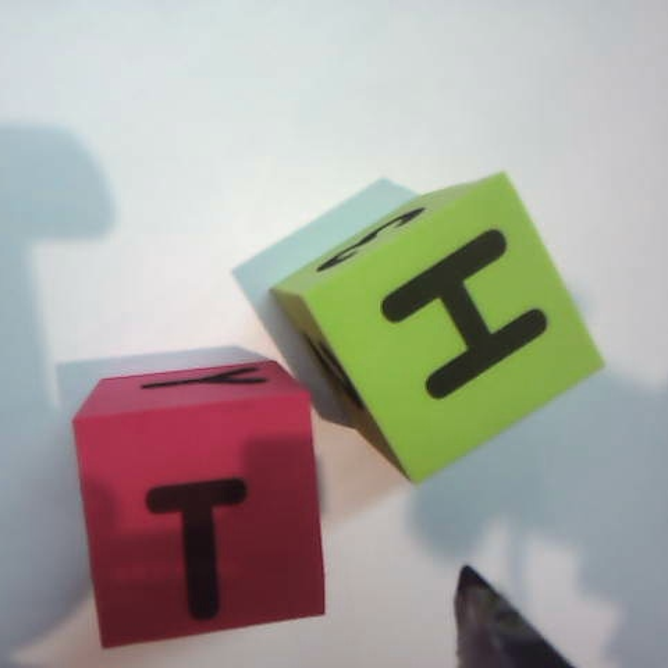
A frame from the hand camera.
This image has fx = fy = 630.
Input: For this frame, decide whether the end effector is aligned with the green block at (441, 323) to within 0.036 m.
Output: nope
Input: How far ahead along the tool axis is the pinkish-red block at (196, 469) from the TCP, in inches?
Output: 1.5 in
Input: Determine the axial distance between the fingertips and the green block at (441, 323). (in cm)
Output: 5.7 cm
